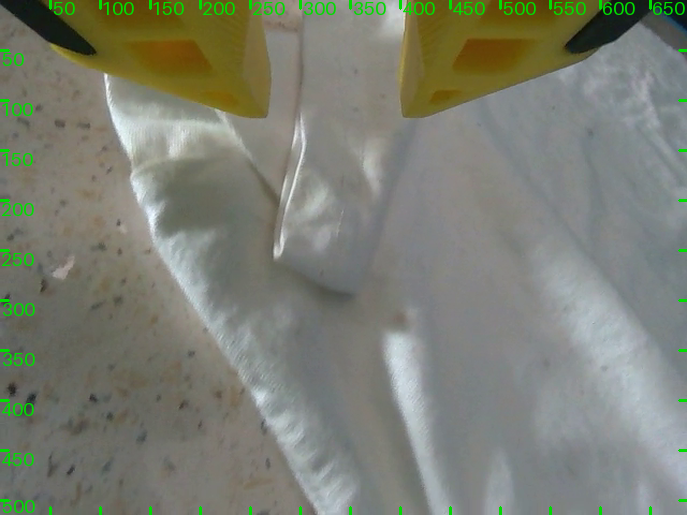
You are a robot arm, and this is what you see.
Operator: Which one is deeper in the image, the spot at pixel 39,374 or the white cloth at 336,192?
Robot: That's the white cloth at 336,192.
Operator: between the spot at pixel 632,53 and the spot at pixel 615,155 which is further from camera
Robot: The spot at pixel 632,53 is further.
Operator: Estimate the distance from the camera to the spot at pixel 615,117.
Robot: It's about 0.297 m away.
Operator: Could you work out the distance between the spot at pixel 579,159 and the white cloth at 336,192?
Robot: Estimated: 0.176 m.
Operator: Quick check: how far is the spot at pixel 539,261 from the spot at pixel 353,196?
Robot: I get 0.088 m.
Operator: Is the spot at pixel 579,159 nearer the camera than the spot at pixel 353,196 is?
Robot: No
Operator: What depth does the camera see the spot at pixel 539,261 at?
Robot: It's roughly 0.169 m from the lens.
